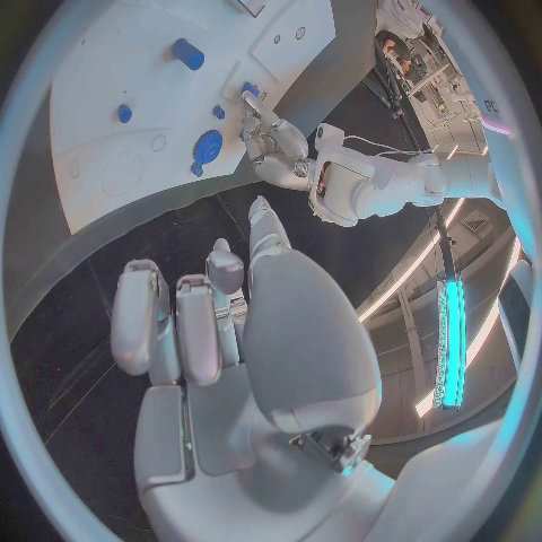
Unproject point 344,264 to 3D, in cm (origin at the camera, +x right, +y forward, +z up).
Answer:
(60.2, 106.9, 3.7)

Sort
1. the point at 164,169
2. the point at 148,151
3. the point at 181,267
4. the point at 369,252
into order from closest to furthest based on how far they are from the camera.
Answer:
the point at 148,151
the point at 164,169
the point at 181,267
the point at 369,252

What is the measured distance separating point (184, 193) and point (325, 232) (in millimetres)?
951

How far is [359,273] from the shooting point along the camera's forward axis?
1070 millimetres

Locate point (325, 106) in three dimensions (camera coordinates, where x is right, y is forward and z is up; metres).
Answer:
(0.231, 0.429, 0.506)

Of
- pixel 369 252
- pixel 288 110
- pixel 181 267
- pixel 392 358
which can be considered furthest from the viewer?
pixel 392 358

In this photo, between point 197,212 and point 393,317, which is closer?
point 197,212

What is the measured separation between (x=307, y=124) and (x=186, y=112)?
51.1cm

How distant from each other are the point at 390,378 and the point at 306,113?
3.32 meters

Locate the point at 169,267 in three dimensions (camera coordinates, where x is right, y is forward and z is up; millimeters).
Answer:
(-512, 723, 16)

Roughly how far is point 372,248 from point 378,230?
0.12m

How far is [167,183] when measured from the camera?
23.2cm

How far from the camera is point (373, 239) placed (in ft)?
3.22

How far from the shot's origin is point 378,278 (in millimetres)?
1056

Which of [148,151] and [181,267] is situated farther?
[181,267]

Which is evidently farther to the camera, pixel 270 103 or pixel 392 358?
pixel 392 358

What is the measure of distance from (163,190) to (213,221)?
0.74 m

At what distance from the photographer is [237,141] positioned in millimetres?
301

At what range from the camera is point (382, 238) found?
37.92 inches

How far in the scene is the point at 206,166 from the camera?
11.42 inches

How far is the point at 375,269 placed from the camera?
1.04m

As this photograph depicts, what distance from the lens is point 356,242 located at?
3.309ft

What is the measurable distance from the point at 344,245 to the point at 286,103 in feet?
3.06
